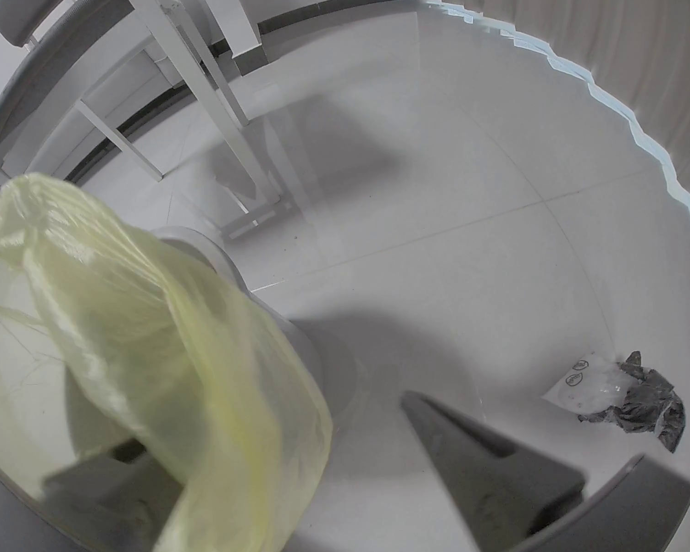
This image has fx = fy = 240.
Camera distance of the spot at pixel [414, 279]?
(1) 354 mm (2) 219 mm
(1)
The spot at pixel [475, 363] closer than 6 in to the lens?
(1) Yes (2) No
(2)
